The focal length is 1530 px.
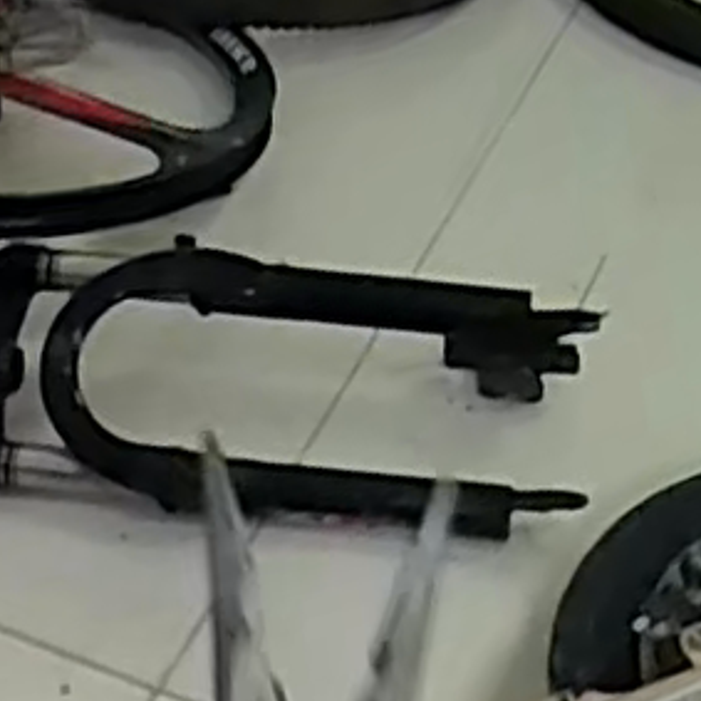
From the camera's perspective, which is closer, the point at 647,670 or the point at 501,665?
the point at 647,670

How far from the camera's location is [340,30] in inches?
47.74

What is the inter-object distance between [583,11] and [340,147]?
0.864ft

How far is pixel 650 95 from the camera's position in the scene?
1195mm

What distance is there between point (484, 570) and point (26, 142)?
477mm

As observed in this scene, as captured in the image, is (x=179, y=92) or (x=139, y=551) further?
(x=179, y=92)

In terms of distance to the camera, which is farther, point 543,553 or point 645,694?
point 543,553

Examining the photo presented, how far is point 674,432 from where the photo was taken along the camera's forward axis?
91.8cm

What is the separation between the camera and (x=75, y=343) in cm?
88.3

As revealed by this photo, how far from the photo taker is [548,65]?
121.3 cm

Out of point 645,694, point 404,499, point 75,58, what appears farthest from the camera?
point 75,58

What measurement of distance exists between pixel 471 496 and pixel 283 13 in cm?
49.7

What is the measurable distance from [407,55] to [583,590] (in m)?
0.575

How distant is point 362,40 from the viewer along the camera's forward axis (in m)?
1.219

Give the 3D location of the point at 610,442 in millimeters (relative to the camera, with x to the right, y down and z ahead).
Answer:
(157, 55, 920)

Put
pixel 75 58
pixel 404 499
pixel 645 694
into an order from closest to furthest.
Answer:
1. pixel 645 694
2. pixel 404 499
3. pixel 75 58

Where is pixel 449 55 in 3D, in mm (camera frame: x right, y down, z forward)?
(81, -240, 1234)

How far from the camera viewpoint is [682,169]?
1.136 m

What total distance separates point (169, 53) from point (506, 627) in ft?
1.721

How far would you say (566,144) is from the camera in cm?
114.6

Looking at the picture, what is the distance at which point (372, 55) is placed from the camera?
3.998 ft

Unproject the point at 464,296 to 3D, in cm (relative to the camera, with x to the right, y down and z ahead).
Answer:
(6.7, -3.2, 89.1)

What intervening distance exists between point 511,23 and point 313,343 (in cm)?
47.2
